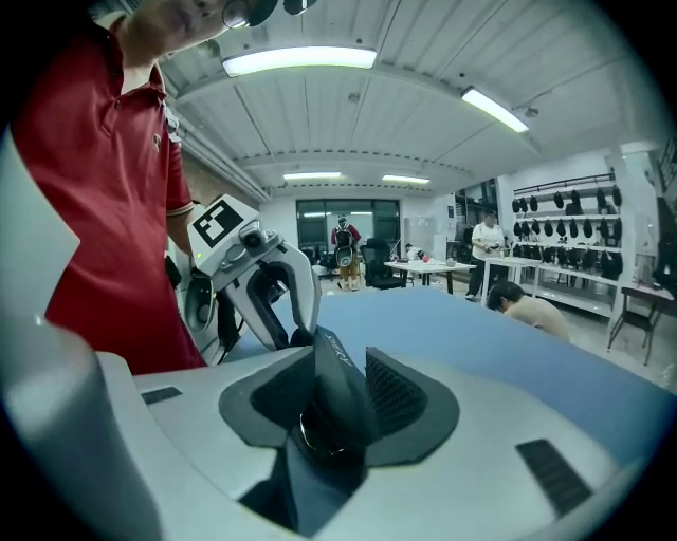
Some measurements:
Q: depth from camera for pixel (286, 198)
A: ~4452 mm
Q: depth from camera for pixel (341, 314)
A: ~425 mm
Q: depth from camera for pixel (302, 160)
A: ~2770 mm
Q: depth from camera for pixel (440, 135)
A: ~2032 mm
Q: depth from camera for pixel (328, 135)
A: ~2273 mm
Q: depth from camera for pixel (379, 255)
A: ~2589 mm
